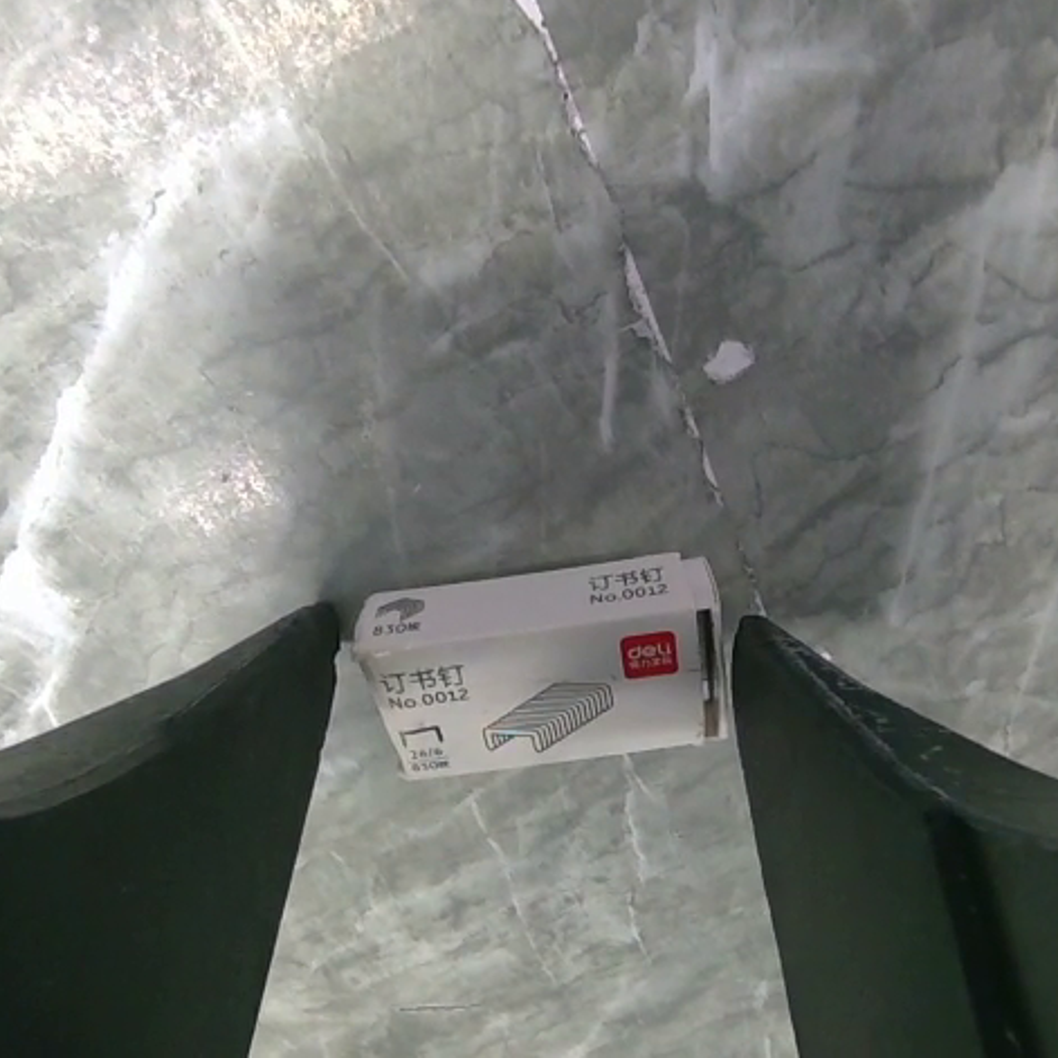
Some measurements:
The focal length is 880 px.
**Question:** Does the staple box have a width larger than 2.2 centimetres? (Y/N)
**Answer:** Y.

**Question:** I need the length of the staple box.
**Answer:** Roughly 5.5 centimetres at its longest.

**Question:** How far does the staple box lie from the point of view of this shot?
**Answer:** I'd estimate 13.7 centimetres.

